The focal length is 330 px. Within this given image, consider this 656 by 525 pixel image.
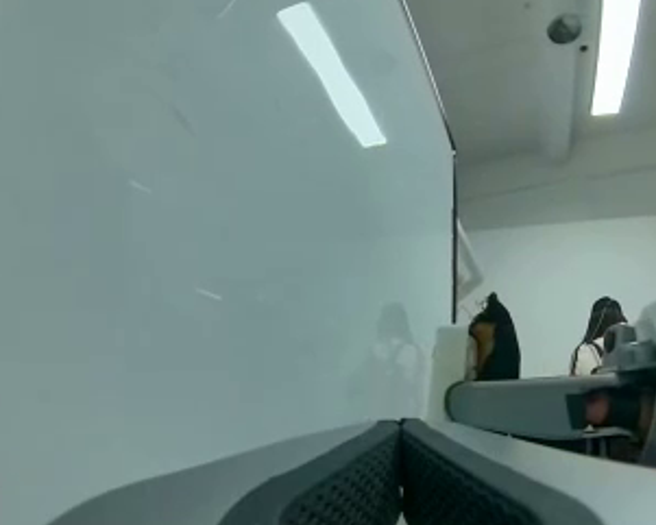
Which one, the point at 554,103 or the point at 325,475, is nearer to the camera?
the point at 325,475

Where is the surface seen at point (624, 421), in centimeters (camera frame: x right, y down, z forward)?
(15.9, 9.0, 12.4)

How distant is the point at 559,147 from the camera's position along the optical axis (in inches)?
111.34

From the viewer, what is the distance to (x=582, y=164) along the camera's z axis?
2.762 meters

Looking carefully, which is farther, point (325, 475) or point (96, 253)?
point (96, 253)

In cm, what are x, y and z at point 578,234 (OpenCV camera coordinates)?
(237.1, -29.1, 255.8)

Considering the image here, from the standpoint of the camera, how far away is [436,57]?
2370 mm

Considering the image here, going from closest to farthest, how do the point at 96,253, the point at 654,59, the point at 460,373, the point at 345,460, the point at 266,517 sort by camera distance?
the point at 266,517, the point at 345,460, the point at 96,253, the point at 460,373, the point at 654,59

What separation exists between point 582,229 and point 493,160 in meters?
1.332

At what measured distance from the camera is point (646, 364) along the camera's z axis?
0.393ft

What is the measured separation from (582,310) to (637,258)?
74.0 cm

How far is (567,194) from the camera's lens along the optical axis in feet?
9.073

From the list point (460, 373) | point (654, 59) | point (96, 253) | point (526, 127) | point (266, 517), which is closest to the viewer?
point (266, 517)

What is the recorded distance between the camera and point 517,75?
229.7 centimetres

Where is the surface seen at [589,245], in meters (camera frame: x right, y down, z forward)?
(2.415, -0.180, 2.454)

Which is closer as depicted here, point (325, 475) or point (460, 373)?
point (325, 475)

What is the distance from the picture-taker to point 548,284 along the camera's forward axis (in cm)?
256.5

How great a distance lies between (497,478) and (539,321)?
10.016 ft

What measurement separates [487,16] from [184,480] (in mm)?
2879

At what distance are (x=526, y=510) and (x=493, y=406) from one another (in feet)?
0.422

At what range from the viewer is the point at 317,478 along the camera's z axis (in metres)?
0.073

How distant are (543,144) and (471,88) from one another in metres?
1.125

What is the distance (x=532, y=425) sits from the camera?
0.476 ft
